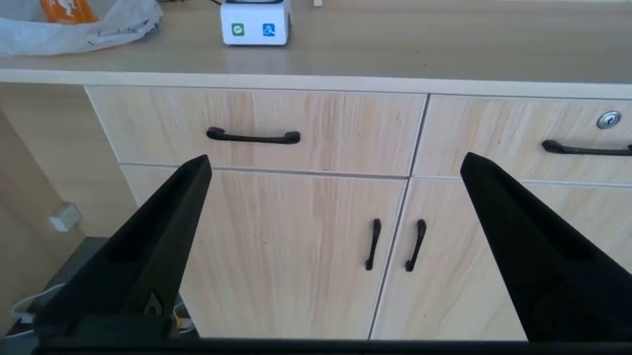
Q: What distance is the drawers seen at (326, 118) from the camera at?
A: 44.6cm
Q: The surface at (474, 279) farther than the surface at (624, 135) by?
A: 20.8cm
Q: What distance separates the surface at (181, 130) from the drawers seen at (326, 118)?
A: 21.5cm
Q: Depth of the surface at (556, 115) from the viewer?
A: 41.0cm
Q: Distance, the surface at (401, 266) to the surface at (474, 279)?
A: 14.8cm
